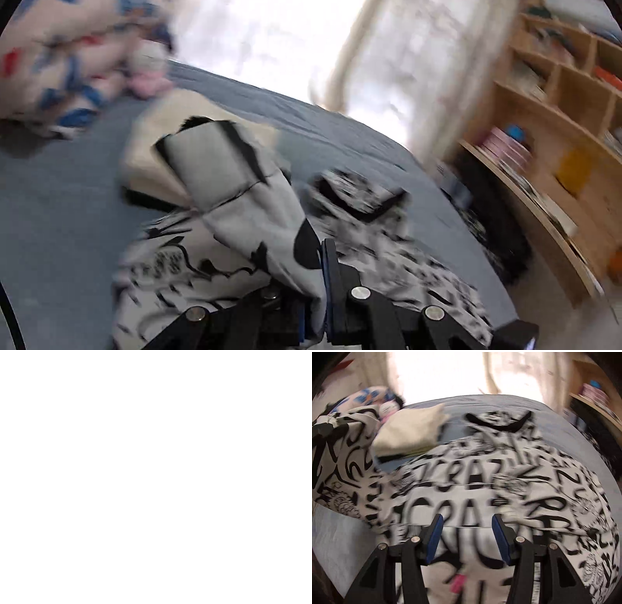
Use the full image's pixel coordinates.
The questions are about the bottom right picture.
### How far does the bed at pixel (554, 416) lie from the point of view of this shot?
21.3 inches

### Is it more than 8 inches from the camera to the jacket at pixel (486, 487)? True or false?
true

### closer to camera: pixel (443, 398) or pixel (425, 562)?
pixel (425, 562)

### depth from camera for pixel (562, 481)
9.2 inches

